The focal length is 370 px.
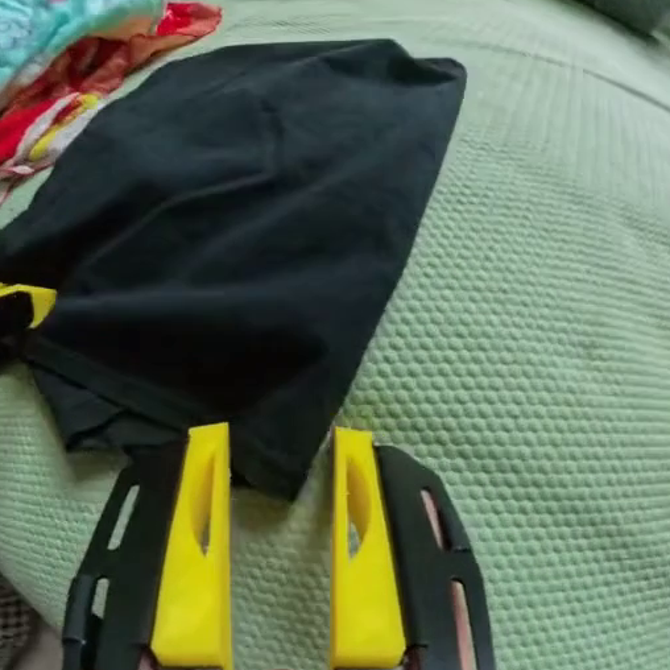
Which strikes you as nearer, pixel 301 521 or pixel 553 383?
pixel 301 521

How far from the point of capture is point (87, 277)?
0.645ft

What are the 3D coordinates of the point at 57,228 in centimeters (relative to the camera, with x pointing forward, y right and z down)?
(20.0, -17.5, -8.2)

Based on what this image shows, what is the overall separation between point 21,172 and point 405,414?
16.71 inches

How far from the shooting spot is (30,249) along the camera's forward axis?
7.78 inches

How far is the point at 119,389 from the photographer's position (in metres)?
0.175

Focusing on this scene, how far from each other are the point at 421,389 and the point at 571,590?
0.122 metres

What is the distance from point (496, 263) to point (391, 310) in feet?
0.218

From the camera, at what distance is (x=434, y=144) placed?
230 mm

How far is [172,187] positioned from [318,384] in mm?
150

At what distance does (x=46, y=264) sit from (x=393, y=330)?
222mm

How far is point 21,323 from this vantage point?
175mm

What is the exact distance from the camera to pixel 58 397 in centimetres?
17.2

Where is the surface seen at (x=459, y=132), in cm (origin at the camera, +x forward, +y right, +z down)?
(24.1, 8.7, -14.5)

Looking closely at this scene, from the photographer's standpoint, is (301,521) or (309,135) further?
(309,135)

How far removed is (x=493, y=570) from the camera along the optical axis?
13.0cm

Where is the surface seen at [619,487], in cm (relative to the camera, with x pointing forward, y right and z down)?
(14.2, 14.4, 6.2)

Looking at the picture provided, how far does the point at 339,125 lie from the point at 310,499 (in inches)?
9.09

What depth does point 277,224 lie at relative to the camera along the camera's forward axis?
197 mm

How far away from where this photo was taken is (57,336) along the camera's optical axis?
182 mm

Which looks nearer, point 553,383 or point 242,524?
point 242,524

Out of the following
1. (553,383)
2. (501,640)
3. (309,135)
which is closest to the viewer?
(501,640)

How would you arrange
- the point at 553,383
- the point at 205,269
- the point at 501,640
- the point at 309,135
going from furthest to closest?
1. the point at 309,135
2. the point at 205,269
3. the point at 553,383
4. the point at 501,640
